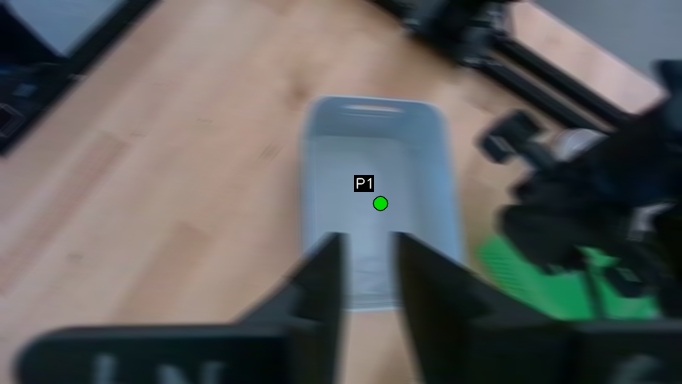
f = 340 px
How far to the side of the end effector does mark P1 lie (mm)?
From here, 35mm to the right.
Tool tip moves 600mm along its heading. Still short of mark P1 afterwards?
nope
